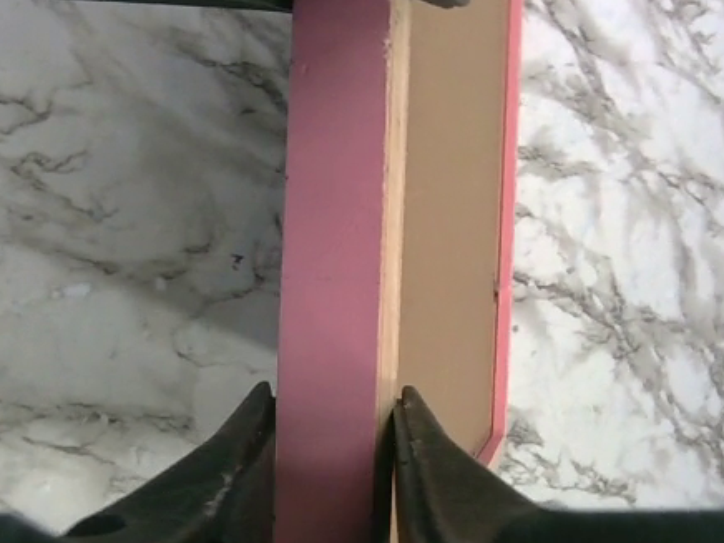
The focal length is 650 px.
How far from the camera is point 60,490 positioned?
0.333 metres

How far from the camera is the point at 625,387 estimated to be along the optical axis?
0.563m

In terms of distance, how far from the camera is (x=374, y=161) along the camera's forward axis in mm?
125

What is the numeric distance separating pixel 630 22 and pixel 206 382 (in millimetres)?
450

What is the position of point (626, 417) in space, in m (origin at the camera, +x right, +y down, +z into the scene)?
(0.236, 0.130, 0.566)

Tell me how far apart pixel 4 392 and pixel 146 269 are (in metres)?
0.093

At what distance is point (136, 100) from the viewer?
13.75 inches

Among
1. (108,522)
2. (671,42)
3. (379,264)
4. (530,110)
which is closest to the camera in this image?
(108,522)

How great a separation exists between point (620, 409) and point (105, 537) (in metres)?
0.564

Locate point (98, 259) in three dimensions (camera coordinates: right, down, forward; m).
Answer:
(-0.137, -0.006, 0.341)

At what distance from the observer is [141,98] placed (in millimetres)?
350

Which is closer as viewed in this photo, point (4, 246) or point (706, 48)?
point (4, 246)

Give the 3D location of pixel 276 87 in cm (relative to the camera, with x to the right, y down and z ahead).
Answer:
(-5.0, -10.7, 38.9)

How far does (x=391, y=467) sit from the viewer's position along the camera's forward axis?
13.0cm

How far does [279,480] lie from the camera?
0.374ft

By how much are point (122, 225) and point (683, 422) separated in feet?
1.766

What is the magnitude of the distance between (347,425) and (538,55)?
17.39 inches

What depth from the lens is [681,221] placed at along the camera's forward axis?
596 millimetres

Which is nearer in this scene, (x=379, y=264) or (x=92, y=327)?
(x=379, y=264)

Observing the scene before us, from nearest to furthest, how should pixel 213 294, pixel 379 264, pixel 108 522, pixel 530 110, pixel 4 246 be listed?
pixel 108 522 → pixel 379 264 → pixel 4 246 → pixel 213 294 → pixel 530 110

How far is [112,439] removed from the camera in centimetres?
34.5

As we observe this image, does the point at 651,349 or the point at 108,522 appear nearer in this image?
the point at 108,522

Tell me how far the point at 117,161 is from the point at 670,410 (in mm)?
525
